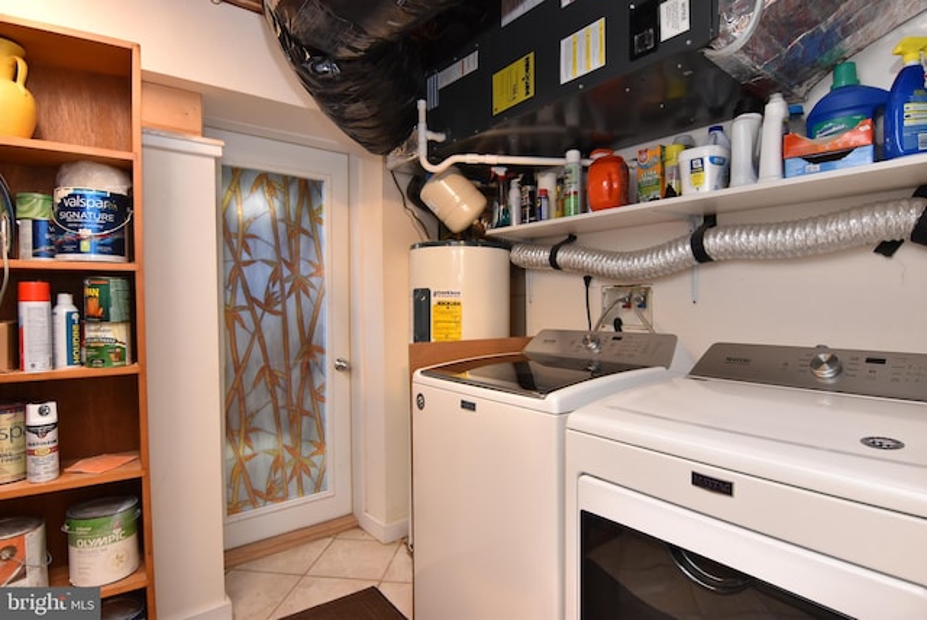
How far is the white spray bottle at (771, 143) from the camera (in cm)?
128.2
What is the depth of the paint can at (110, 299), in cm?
143.8
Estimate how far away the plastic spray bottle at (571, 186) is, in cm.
183.8
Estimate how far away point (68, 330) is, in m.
1.399
